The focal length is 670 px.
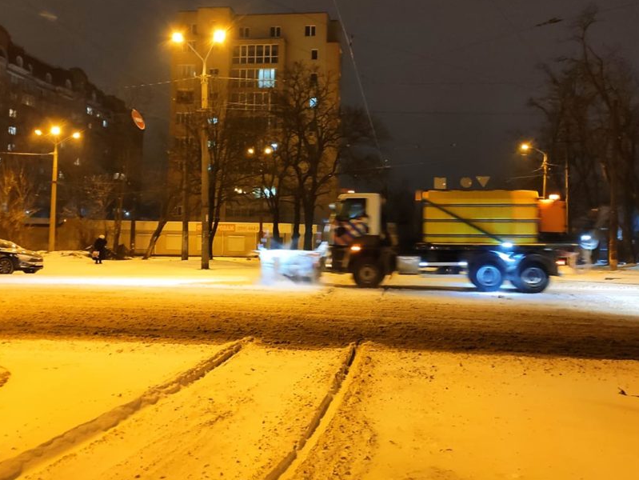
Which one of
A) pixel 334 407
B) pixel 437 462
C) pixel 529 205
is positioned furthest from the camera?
pixel 529 205

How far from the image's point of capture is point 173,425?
6182mm

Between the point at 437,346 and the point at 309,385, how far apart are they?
11.2 feet

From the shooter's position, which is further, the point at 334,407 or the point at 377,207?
the point at 377,207

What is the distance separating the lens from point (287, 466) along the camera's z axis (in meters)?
5.24

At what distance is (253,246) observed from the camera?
165 feet

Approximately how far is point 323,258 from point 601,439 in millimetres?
16101

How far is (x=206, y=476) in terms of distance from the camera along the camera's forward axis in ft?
16.4

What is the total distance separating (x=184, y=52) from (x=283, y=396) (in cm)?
7406

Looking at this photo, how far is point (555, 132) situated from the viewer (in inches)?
1824

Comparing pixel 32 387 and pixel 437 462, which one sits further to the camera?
pixel 32 387

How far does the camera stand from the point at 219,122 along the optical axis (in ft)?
121

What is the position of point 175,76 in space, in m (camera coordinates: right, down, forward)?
(-16.06, -18.25, 73.69)

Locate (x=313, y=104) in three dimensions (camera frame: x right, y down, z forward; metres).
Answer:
(-0.36, -8.58, 41.96)

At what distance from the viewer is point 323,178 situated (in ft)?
141

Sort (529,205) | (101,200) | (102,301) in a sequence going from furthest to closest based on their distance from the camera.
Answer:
(101,200)
(529,205)
(102,301)

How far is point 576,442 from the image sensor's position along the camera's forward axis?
580 cm

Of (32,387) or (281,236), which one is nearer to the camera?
(32,387)

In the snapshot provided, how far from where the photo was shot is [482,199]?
2010cm

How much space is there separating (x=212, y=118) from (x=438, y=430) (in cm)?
3188

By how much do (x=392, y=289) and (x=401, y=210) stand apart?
249 centimetres

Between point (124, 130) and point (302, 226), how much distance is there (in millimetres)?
16682

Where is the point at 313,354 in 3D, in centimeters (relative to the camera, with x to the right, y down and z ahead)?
(-8, 168, 994)
